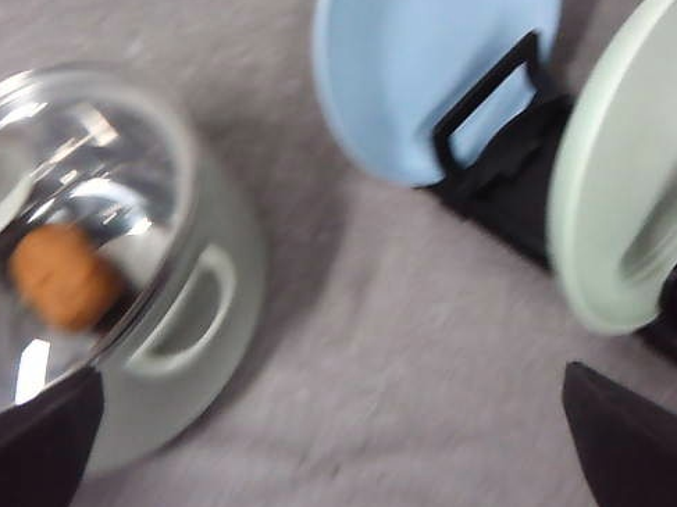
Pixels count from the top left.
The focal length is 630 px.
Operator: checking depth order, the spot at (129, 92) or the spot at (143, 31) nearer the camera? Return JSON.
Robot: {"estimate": "spot at (129, 92)"}
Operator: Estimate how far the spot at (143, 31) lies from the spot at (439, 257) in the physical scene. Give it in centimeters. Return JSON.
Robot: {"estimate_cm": 41.5}
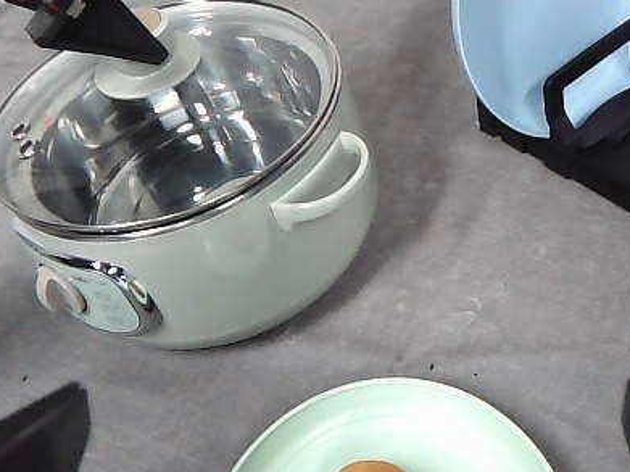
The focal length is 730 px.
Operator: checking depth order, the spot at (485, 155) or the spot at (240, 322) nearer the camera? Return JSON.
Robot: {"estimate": "spot at (240, 322)"}
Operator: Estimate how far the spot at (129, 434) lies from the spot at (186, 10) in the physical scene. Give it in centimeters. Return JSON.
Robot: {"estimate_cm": 31.4}
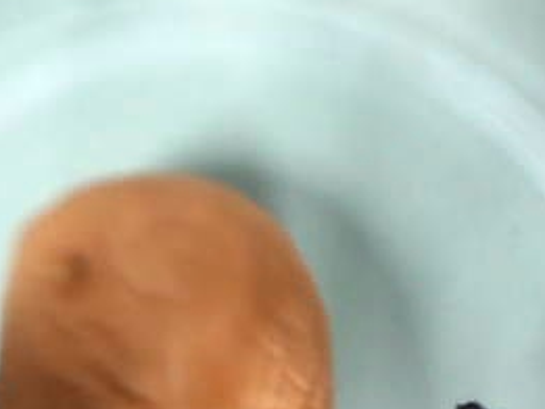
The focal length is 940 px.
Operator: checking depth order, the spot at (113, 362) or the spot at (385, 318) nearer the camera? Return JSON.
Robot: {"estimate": "spot at (113, 362)"}
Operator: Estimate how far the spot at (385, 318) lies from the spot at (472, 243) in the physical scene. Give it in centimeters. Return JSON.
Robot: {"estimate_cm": 1.9}
